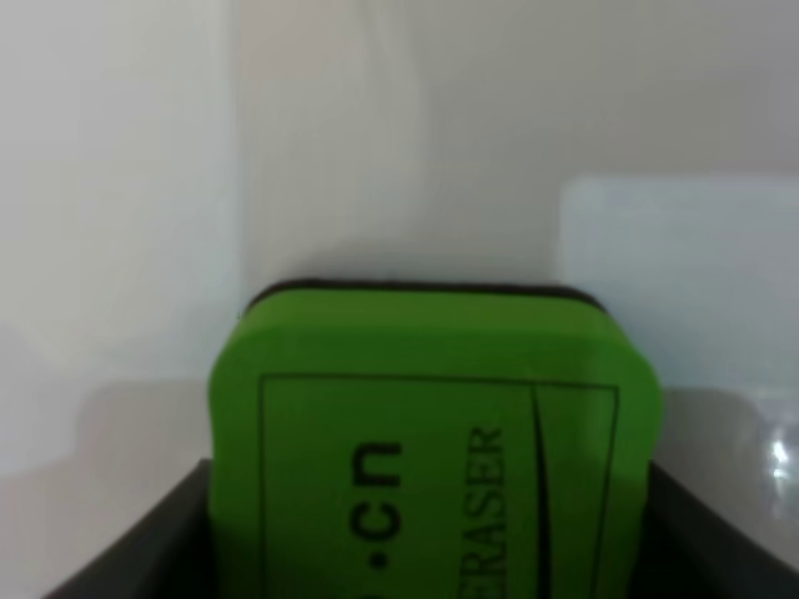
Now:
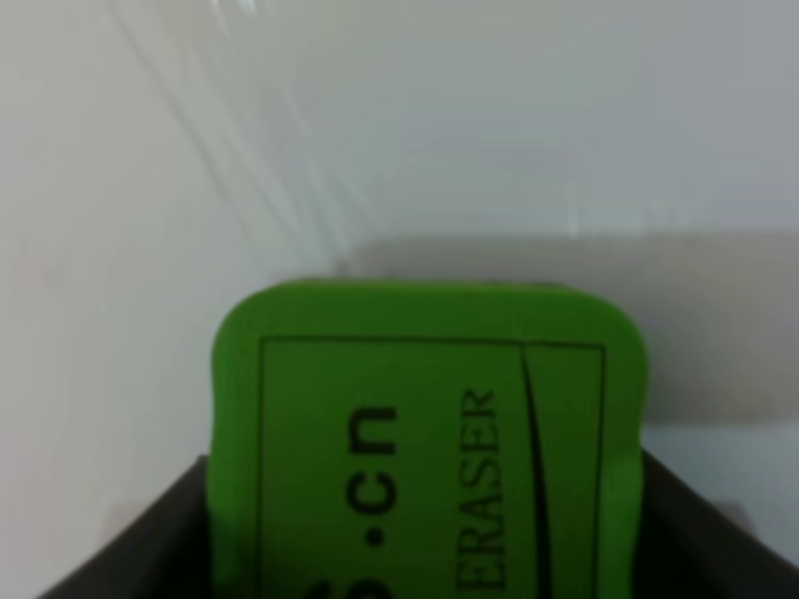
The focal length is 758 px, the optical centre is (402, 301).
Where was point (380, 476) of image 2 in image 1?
moved
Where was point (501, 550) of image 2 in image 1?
moved
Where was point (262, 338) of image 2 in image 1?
moved
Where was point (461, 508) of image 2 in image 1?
moved
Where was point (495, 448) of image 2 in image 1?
moved
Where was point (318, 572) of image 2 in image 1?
moved
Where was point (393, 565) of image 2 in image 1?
moved
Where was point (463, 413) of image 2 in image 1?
moved
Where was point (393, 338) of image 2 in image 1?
moved
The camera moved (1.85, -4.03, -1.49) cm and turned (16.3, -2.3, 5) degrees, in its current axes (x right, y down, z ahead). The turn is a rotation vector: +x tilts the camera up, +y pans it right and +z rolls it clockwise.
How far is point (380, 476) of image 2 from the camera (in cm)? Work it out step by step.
Match in image 1: it moved, so can't triangulate
Depth by eye ≈ 9.0 cm
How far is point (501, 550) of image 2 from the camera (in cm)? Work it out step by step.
Match in image 1: it moved, so can't triangulate
Depth by eye ≈ 9.0 cm
